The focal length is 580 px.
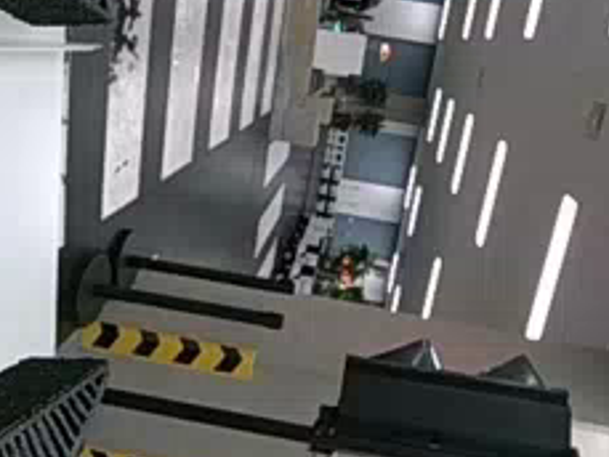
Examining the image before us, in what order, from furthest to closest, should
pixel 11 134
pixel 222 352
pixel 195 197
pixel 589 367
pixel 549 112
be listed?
1. pixel 549 112
2. pixel 195 197
3. pixel 589 367
4. pixel 222 352
5. pixel 11 134

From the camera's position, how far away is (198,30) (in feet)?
11.351

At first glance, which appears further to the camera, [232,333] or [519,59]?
[519,59]

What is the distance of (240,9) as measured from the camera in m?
4.342

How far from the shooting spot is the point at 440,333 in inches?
122.00

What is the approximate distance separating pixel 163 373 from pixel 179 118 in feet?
5.019

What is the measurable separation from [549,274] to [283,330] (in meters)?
2.391

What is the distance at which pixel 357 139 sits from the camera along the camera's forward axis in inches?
597.91

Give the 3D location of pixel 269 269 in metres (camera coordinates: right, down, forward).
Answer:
(-0.512, 0.608, 8.784)

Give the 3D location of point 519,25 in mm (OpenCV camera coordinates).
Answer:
(2512, -2377, 6478)

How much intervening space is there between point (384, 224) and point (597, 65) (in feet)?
37.704

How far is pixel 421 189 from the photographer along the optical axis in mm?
12142

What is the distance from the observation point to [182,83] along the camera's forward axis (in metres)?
3.364

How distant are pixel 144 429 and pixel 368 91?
1292.6 cm

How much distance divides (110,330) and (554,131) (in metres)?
3.855

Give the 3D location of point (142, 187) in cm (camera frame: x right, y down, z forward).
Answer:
(-85.4, -22.2, 307.5)

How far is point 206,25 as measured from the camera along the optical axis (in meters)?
3.591

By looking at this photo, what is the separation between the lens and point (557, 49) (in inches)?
198.46

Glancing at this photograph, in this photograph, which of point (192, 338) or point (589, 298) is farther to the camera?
point (589, 298)

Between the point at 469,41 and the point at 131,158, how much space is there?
823.3 cm

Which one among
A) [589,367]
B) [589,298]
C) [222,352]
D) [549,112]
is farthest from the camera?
[549,112]

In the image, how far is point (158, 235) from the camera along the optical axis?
137.00 inches

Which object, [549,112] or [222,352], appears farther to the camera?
[549,112]
